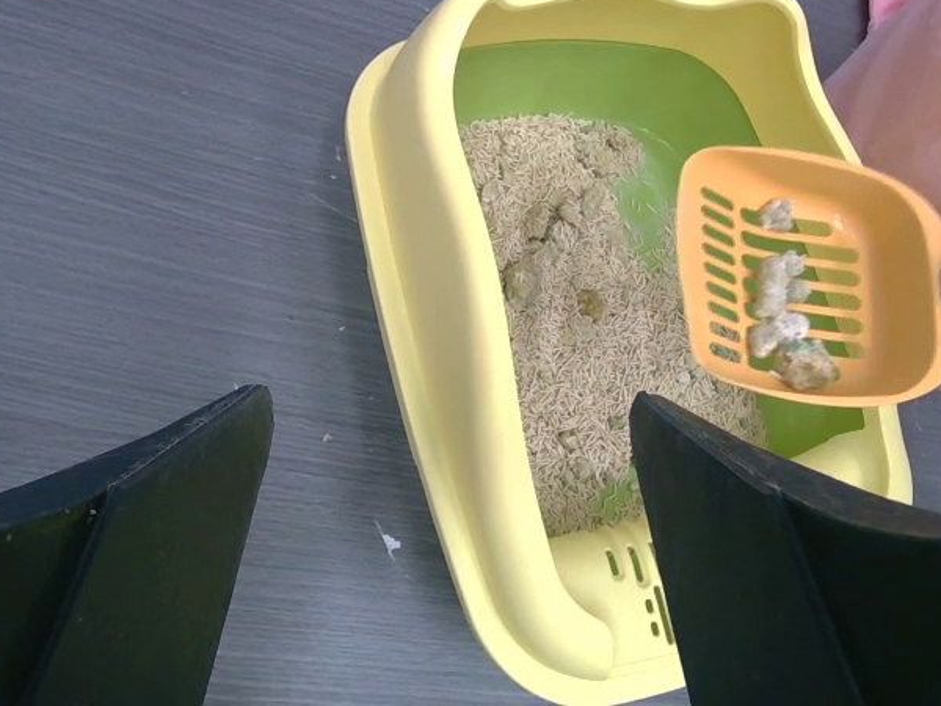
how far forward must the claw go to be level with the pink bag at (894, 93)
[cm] 27.1
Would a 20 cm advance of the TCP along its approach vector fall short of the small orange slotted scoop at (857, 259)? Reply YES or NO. NO
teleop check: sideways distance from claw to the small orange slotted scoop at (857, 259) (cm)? 17.4 right
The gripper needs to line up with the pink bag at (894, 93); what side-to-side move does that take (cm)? 27.1 right
